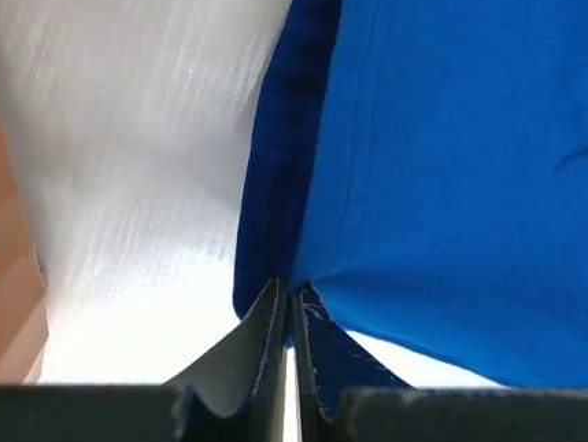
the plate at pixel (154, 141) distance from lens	not in view
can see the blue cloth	true
